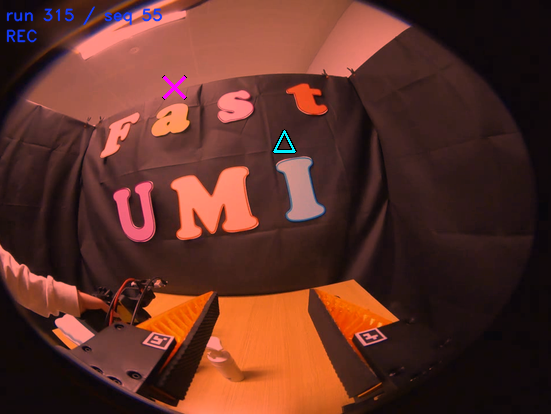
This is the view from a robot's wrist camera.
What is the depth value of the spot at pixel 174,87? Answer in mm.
977 mm from the camera.

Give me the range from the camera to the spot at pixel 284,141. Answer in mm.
Its depth is about 879 mm.

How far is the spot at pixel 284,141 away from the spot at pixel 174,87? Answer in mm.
Approximately 1083 mm.

